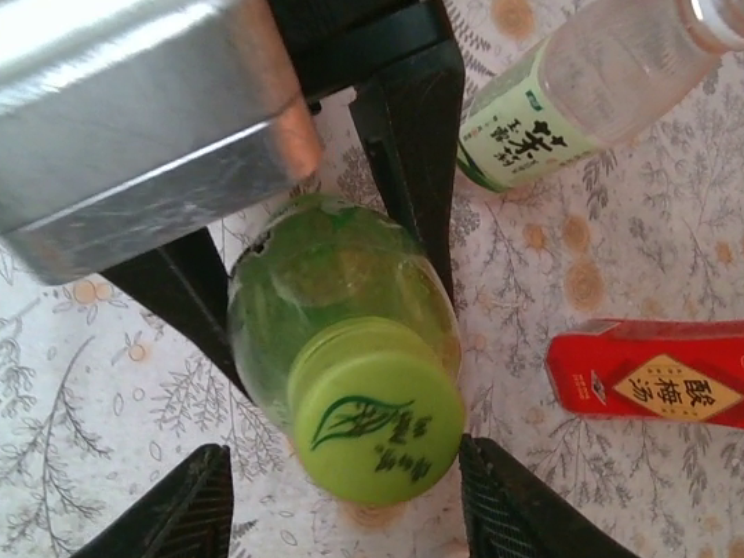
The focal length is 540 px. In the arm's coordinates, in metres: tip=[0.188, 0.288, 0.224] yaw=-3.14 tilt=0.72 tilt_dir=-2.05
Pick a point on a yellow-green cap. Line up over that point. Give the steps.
Yellow-green cap: pixel (376, 404)
Where the gripper would land: (345, 465)
Gap right in the picture ≈ 0.001 m
Gap up in the picture ≈ 0.011 m
Picture right, in the arm's axes = (cos(yaw), sin(yaw)) = (cos(-3.14), sin(-3.14)) = (-1.000, -0.002)
Picture up, in the arm's axes = (-sin(yaw), cos(yaw)) = (0.002, -1.000)
Move = gap right × picture right + gap up × picture up = 0.001 × (-1.000, -0.002) + 0.011 × (0.002, -1.000) = (-0.001, -0.011) m
Target = tip + move = (0.188, 0.288) + (-0.001, -0.011) = (0.187, 0.277) m
Length of the move = √((-0.001)² + (-0.011)²) = 0.011 m
Lined up already (within 0.02 m)? 0.011 < 0.02, so yes
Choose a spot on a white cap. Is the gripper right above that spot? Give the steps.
White cap: pixel (707, 13)
Where the gripper would land: (345, 465)
Gap right in the picture ≈ 0.159 m
Gap up in the picture ≈ 0.147 m
Picture right, in the arm's axes = (cos(yaw), sin(yaw)) = (cos(-3.14), sin(-3.14)) = (-1.000, -0.002)
Picture up, in the arm's axes = (-sin(yaw), cos(yaw)) = (0.002, -1.000)
Move = gap right × picture right + gap up × picture up = 0.159 × (-1.000, -0.002) + 0.147 × (0.002, -1.000) = (-0.159, -0.147) m
Target = tip + move = (0.188, 0.288) + (-0.159, -0.147) = (0.029, 0.141) m
Length of the move = √((-0.159)² + (-0.147)²) = 0.217 m
Lined up (within 0.02 m)? 0.217 ≥ 0.02, so no
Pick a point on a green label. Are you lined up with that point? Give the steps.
Green label: pixel (517, 137)
Where the gripper would land: (345, 465)
Gap right in the picture ≈ 0.154 m
Gap up in the picture ≈ 0.139 m
Picture right, in the arm's axes = (cos(yaw), sin(yaw)) = (cos(-3.14), sin(-3.14)) = (-1.000, -0.002)
Picture up, in the arm's axes = (-sin(yaw), cos(yaw)) = (0.002, -1.000)
Move = gap right × picture right + gap up × picture up = 0.154 × (-1.000, -0.002) + 0.139 × (0.002, -1.000) = (-0.154, -0.139) m
Target = tip + move = (0.188, 0.288) + (-0.154, -0.139) = (0.034, 0.149) m
Length of the move = √((-0.154)² + (-0.139)²) = 0.207 m
Lined up (within 0.02 m)? 0.207 ≥ 0.02, so no
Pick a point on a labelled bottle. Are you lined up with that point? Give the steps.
Labelled bottle: pixel (590, 87)
Where the gripper would land: (345, 465)
Gap right in the picture ≈ 0.155 m
Gap up in the picture ≈ 0.143 m
Picture right, in the arm's axes = (cos(yaw), sin(yaw)) = (cos(-3.14), sin(-3.14)) = (-1.000, -0.002)
Picture up, in the arm's axes = (-sin(yaw), cos(yaw)) = (0.002, -1.000)
Move = gap right × picture right + gap up × picture up = 0.155 × (-1.000, -0.002) + 0.143 × (0.002, -1.000) = (-0.155, -0.143) m
Target = tip + move = (0.188, 0.288) + (-0.155, -0.143) = (0.033, 0.145) m
Length of the move = √((-0.155)² + (-0.143)²) = 0.211 m
Lined up (within 0.02 m)? 0.211 ≥ 0.02, so no
